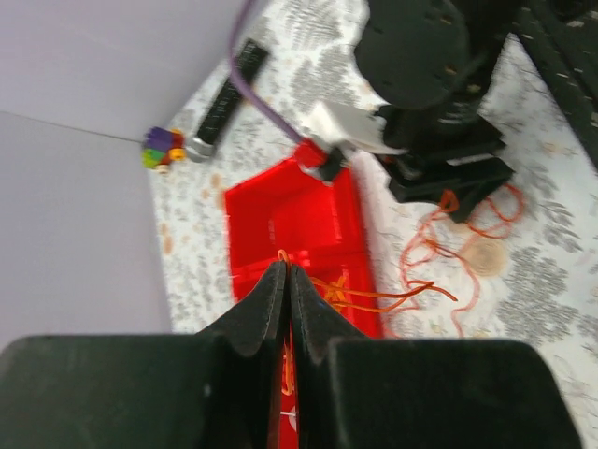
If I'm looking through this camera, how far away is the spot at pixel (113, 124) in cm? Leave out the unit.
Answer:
81.3
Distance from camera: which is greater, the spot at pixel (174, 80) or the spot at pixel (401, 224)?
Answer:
spot at pixel (174, 80)
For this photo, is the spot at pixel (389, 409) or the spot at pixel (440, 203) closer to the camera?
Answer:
spot at pixel (389, 409)
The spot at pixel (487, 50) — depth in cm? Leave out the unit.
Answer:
18.4
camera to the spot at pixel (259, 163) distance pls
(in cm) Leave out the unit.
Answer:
58.6
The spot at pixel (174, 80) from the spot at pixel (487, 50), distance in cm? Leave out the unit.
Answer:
68.7
